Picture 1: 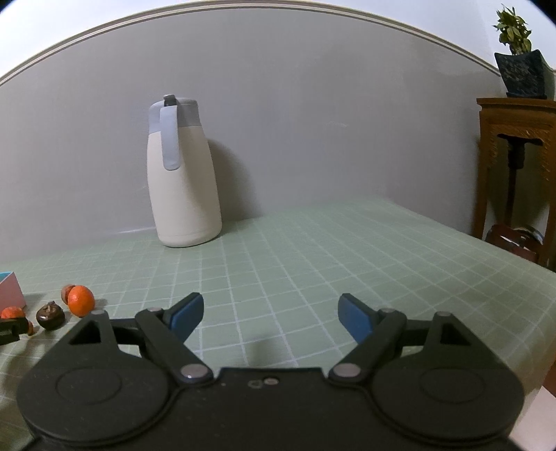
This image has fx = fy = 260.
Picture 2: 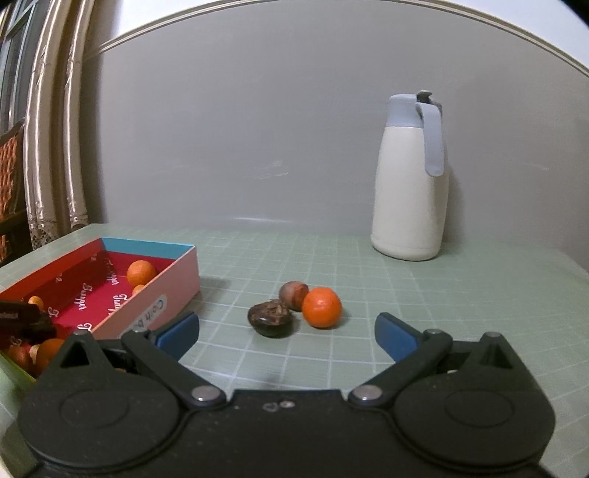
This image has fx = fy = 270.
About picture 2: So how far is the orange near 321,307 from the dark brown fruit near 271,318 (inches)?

1.9in

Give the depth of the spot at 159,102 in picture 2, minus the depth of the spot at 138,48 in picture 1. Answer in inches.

4.7in

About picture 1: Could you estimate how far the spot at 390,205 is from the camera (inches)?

22.8in

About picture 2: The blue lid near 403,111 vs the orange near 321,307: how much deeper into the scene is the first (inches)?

4.0in

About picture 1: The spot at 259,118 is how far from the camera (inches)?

20.7in

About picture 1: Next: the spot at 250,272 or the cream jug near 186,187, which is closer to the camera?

the spot at 250,272

